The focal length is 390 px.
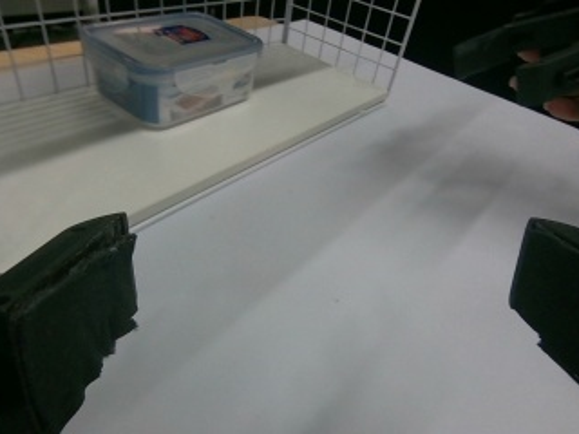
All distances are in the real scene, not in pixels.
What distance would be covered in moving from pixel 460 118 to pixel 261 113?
24.4 cm

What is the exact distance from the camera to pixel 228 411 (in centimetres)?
16.8

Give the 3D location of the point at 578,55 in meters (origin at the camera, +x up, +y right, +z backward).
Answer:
(0.088, 0.156, -0.212)

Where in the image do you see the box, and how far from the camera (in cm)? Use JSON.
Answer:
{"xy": [170, 66], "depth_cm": 26.7}

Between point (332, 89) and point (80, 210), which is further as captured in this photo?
point (332, 89)

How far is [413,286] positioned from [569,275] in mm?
168

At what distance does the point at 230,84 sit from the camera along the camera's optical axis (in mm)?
323

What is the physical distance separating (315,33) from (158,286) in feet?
1.593

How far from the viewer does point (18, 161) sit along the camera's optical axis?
0.243m

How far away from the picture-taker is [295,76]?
421 mm

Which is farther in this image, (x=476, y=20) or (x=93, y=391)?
(x=476, y=20)

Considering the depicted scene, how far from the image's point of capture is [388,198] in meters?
0.308

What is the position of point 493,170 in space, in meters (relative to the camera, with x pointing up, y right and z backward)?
(0.043, 0.190, -0.368)

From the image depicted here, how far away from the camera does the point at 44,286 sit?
6.2 centimetres

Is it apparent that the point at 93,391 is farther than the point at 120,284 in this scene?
Yes

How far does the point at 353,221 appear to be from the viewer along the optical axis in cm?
27.8

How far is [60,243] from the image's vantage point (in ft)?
0.242

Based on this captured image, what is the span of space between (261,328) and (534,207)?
0.266 m
